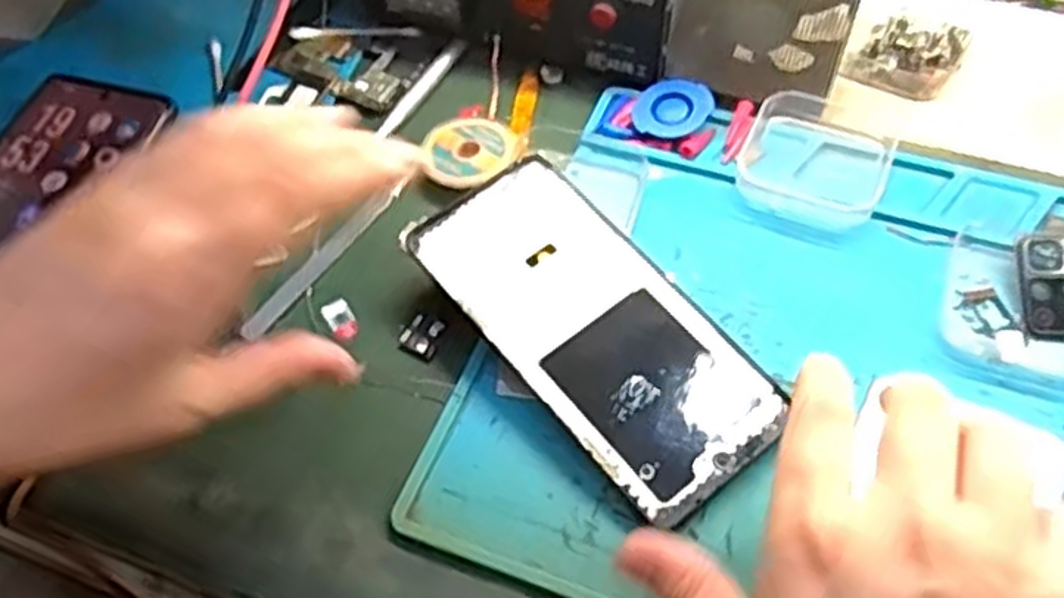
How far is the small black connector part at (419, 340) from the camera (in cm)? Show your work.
Edge pixels: (431, 315), (411, 355)
True span ≈ 1.9 cm
Span in the image = sqrt((431 - 411)^2 + (355 - 315)^2) = 45 px
Focal length ≈ 930 px
Depth = focal length * true span / span in the image = 930 * 1.9 / 45 = 39.3 cm
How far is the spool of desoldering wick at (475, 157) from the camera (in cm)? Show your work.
Edge pixels: (422, 152), (516, 152)
True span ≈ 4.5 cm
Span in the image = 516 - 422 = 94 px
Depth = focal length * true span / span in the image = 930 * 4.5 / 94 = 44.5 cm
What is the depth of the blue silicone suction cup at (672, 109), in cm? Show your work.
Edge pixels: (632, 108), (714, 108)
True span ≈ 4.0 cm
Span in the image = 714 - 632 = 82 px
Depth = focal length * true span / span in the image = 930 * 4.0 / 82 = 45.4 cm
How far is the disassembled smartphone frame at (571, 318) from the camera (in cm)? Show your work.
Edge pixels: (477, 188), (733, 478)
True span ≈ 15.5 cm
Span in the image = sqrt((733 - 477)^2 + (478 - 188)^2) = 387 px
Depth = focal length * true span / span in the image = 930 * 15.5 / 387 = 37.2 cm
